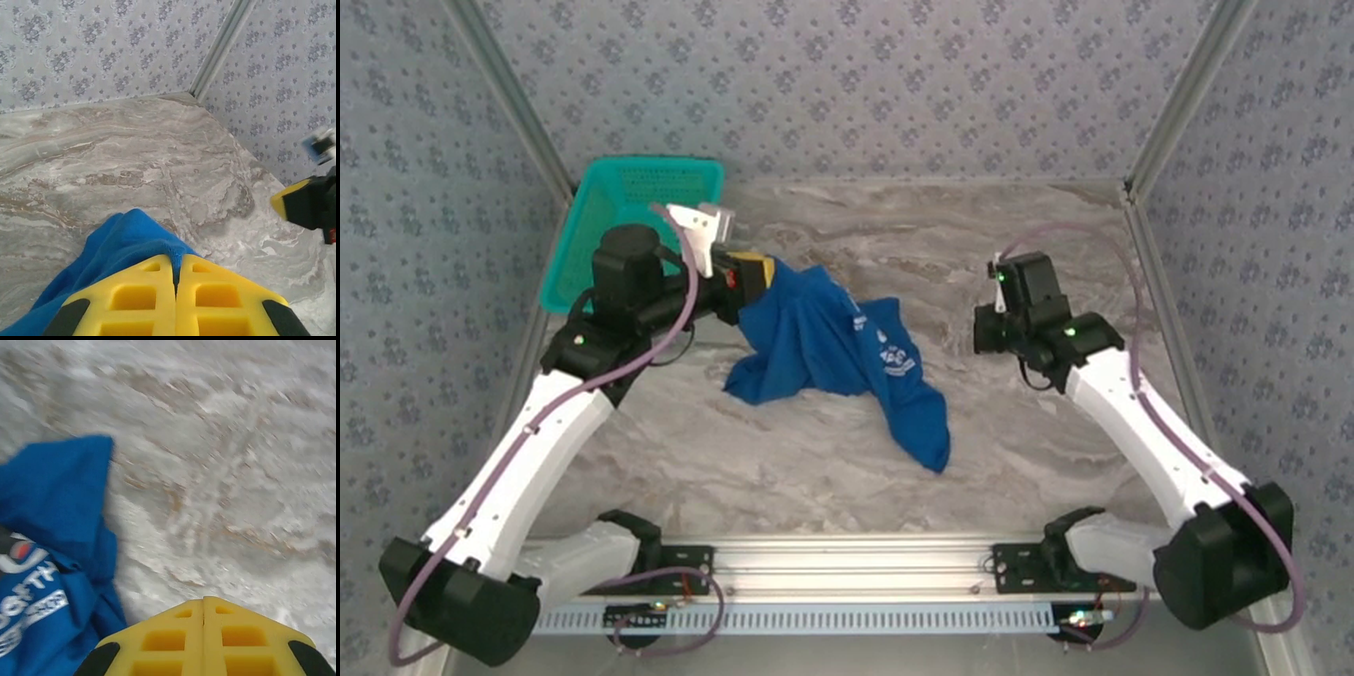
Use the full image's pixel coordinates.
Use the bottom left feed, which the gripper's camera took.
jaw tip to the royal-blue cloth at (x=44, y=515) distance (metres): 0.22
